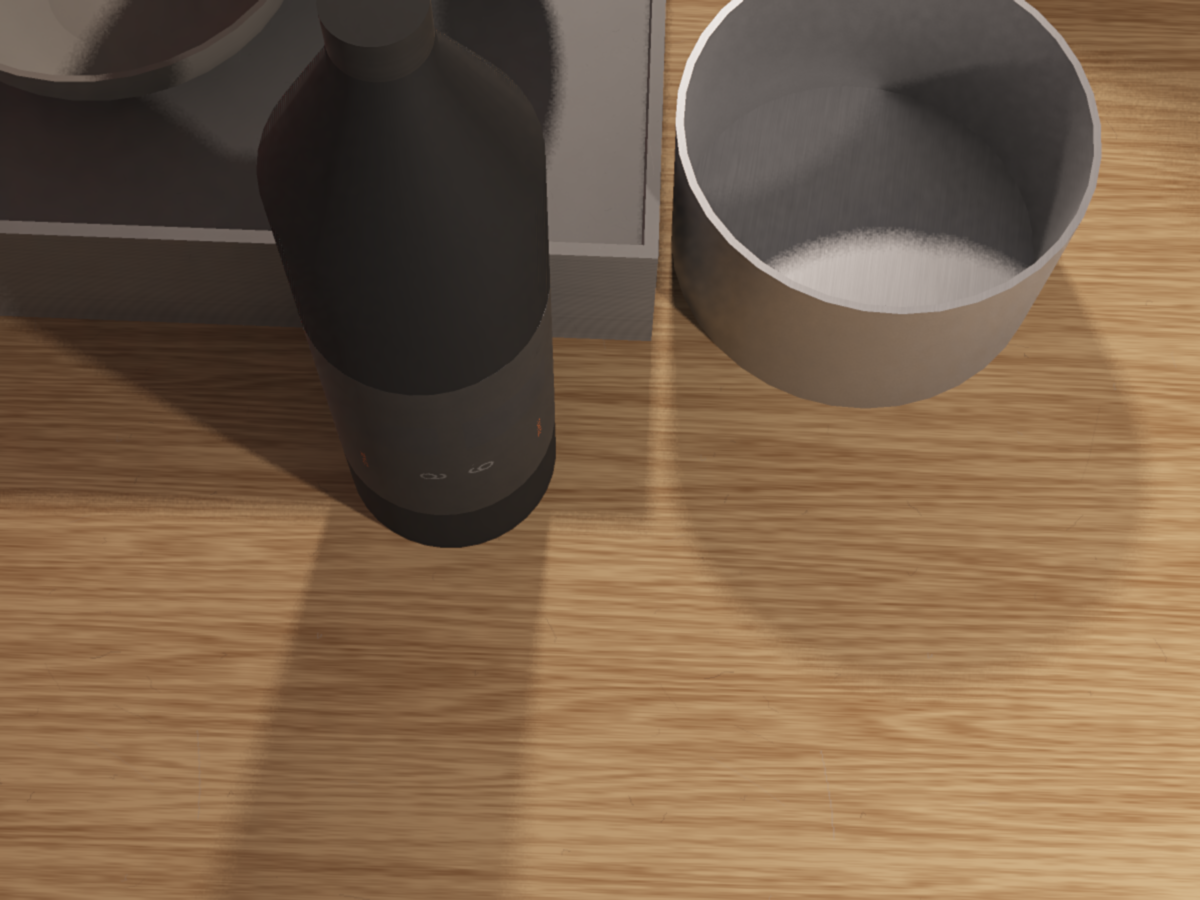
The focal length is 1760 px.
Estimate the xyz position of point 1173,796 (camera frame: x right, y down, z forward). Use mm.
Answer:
(227, 137, 698)

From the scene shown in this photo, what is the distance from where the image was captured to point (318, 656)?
71.7cm

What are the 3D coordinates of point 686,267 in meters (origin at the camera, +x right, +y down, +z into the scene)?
(0.037, -0.078, 0.754)

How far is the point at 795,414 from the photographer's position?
2.492 ft

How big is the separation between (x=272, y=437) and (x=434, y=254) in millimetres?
261

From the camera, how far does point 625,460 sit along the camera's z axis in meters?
0.75

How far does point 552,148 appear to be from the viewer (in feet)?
2.64

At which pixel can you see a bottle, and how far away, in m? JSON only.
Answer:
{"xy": [419, 268], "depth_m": 0.517}

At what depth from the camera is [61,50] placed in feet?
2.68

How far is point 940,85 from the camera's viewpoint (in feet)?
2.63

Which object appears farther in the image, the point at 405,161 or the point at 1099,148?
the point at 1099,148

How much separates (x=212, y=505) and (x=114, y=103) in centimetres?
20.6

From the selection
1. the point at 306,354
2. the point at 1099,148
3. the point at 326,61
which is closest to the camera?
the point at 326,61

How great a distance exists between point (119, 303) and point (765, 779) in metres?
0.34

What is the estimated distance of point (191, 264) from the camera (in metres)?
0.72

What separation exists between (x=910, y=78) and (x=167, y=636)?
1.349 feet

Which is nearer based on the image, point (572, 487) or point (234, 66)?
point (572, 487)

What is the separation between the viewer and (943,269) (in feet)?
2.57
